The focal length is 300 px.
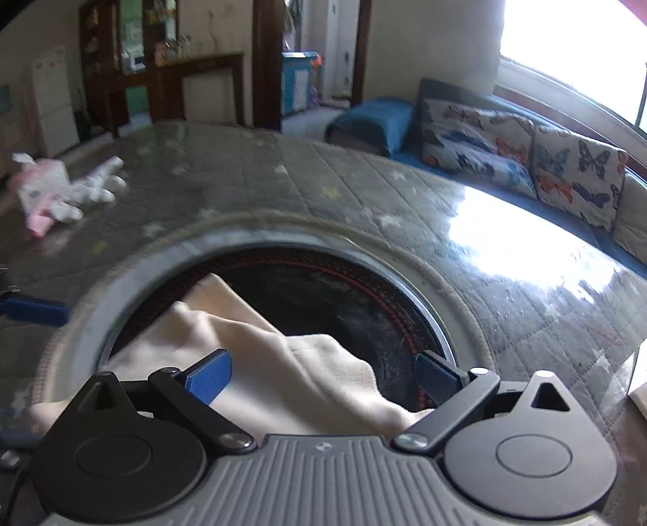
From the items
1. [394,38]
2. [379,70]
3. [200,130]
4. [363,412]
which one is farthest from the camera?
[379,70]

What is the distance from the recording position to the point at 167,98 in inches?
58.15

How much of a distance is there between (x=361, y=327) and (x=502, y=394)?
127 mm

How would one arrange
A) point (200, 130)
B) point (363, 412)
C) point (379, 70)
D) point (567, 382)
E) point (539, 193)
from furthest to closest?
point (379, 70) > point (539, 193) > point (200, 130) > point (567, 382) > point (363, 412)

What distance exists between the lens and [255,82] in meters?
1.889

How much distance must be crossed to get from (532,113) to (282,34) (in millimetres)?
1880

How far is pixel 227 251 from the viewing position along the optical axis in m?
0.243

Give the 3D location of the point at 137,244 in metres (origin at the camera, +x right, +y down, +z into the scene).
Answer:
(-0.174, -0.033, 0.241)

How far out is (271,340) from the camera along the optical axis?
0.519 feet

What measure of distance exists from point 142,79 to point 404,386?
7.068 feet

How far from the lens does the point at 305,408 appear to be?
0.135m

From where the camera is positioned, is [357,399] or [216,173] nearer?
[357,399]

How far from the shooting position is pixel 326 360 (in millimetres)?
155

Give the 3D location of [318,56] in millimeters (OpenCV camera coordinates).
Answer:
(-55, -2592, 2778)

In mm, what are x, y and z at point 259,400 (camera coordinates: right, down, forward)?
(-32, 60, 139)

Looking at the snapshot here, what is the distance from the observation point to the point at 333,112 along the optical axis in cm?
304.3

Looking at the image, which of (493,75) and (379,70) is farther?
(379,70)

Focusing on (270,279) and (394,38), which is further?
(394,38)

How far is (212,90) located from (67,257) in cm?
232.3

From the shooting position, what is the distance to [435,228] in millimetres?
283

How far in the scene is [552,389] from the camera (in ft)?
0.223

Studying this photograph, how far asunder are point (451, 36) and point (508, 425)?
1.910 m

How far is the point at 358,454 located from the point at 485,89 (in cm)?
189.7
